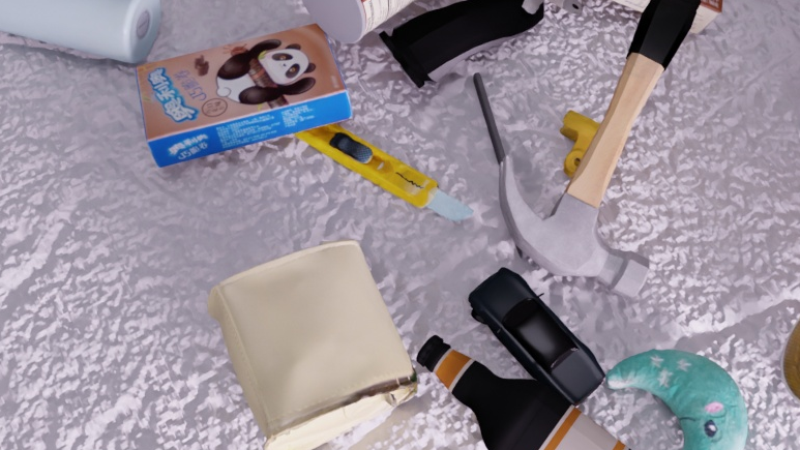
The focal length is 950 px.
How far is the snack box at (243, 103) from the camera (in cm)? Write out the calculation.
Edge pixels: (143, 118), (339, 69)
Physical size across the line of sight ≈ 15.7 cm
Size in the image = √((339 − 143)² + (118 − 69)²) = 202 px
Distance = focal length × physical size / size in the image = 950 × 15.7 / 202 = 73.8 cm
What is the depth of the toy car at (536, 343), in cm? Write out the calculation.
Edge pixels: (481, 282), (592, 393)
Physical size across the line of sight ≈ 11.2 cm
Size in the image = √((592 − 481)² + (393 − 282)²) = 157 px
Distance = focal length × physical size / size in the image = 950 × 11.2 / 157 = 67.8 cm
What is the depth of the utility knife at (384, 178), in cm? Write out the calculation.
Edge pixels: (312, 128), (467, 218)
Physical size across the line of sight ≈ 14.1 cm
Size in the image = √((467 − 312)² + (218 − 128)²) = 179 px
Distance = focal length × physical size / size in the image = 950 × 14.1 / 179 = 74.8 cm
